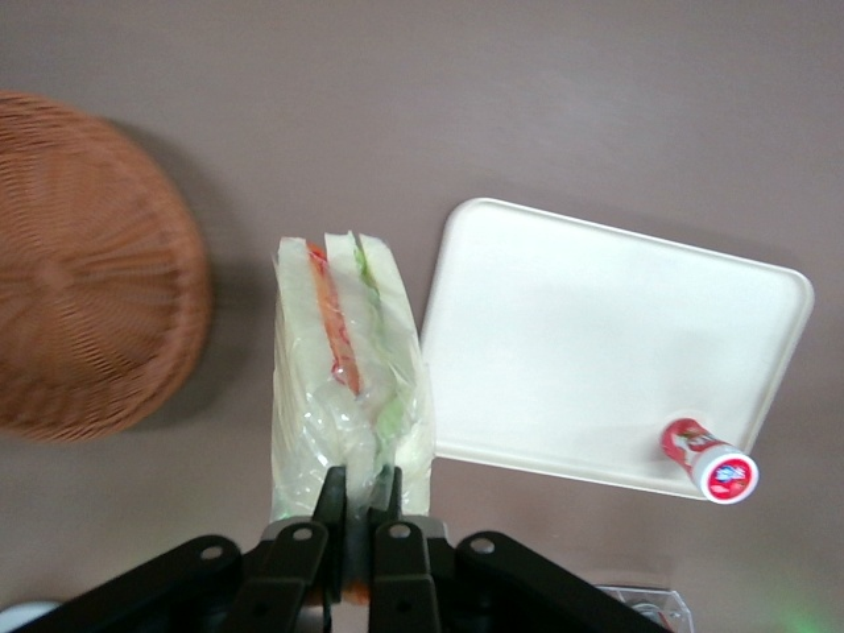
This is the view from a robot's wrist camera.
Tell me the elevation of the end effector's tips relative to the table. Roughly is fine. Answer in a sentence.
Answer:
The tool tip's height over the table is 34 cm.
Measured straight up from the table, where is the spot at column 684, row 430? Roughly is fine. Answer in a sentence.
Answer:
The spot at column 684, row 430 is 2 cm above the table.
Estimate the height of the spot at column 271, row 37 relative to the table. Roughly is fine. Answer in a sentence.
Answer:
Relative to the table, the height of the spot at column 271, row 37 is 0 cm.
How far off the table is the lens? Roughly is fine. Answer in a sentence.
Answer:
The camera is 49 cm above the table.
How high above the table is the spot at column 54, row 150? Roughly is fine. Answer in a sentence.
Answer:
The spot at column 54, row 150 is 2 cm above the table.
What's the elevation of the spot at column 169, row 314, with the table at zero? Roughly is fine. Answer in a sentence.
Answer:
Relative to the table, the height of the spot at column 169, row 314 is 2 cm.
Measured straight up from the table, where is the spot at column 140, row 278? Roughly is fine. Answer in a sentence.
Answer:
The spot at column 140, row 278 is 2 cm above the table.
